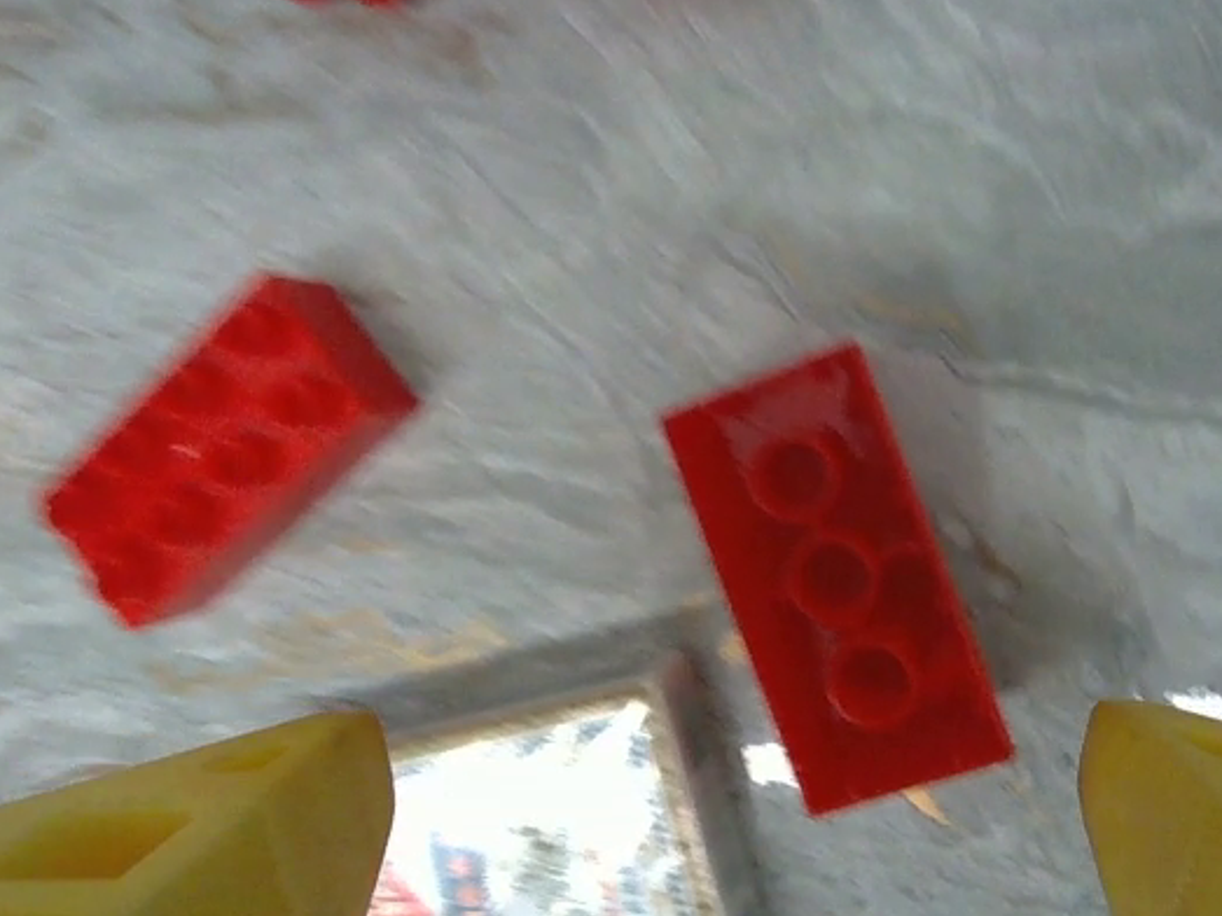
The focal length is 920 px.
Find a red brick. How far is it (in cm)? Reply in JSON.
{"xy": [830, 573], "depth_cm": 13.6}
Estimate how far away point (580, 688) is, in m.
0.154
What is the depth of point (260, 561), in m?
0.176
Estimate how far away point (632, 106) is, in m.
0.160
